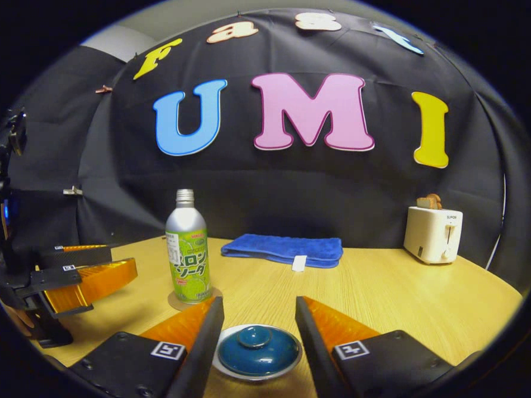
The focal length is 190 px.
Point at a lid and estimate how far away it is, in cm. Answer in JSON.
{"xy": [257, 351], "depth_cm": 9.7}
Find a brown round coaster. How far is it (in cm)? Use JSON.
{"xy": [175, 302], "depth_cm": 27.7}
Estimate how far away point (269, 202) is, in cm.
65.3
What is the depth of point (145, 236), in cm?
79.4
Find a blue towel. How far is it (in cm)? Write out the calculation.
Pixel: (278, 249)
Opposite edges: (222, 247), (342, 253)
Size in pixels = sqrt((342 - 222)^2 + (253 - 247)^2) = 120 px
Actual size: about 37.0 cm
Depth = focal length * actual size / size in pixels = 190 * 37.0 / 120 = 58.6 cm
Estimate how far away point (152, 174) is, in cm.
72.2
